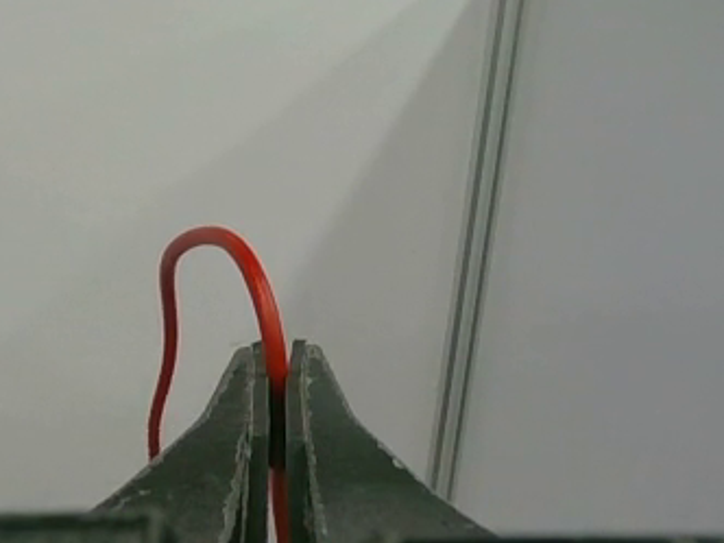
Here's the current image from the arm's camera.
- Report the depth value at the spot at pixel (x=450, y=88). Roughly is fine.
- 945mm
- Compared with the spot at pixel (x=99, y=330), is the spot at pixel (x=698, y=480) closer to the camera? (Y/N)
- N
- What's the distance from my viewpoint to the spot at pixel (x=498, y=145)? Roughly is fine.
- 996mm
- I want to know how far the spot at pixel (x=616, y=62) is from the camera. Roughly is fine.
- 887mm
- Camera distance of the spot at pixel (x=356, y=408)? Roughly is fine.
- 966mm
